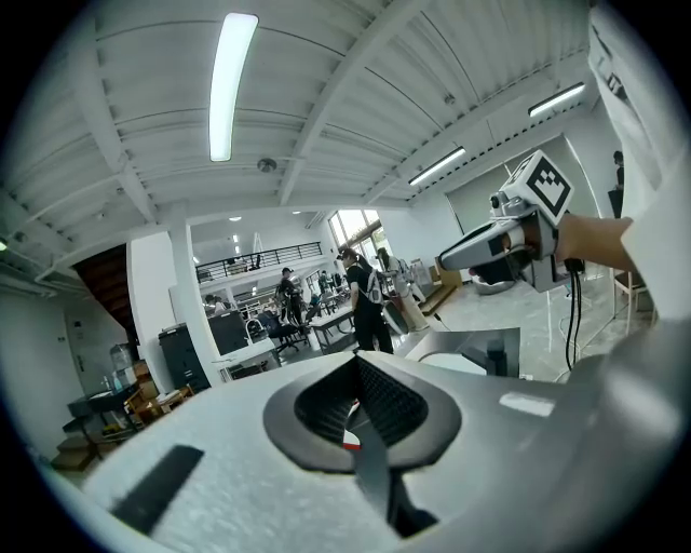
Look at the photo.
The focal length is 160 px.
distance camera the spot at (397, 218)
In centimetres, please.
497

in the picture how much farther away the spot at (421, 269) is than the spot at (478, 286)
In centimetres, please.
180

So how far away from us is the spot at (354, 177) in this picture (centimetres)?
267

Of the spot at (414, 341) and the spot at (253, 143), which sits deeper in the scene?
spot at (414, 341)

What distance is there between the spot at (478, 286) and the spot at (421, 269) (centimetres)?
191

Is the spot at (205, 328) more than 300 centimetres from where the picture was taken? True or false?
false

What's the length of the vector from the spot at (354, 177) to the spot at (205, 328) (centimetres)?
319

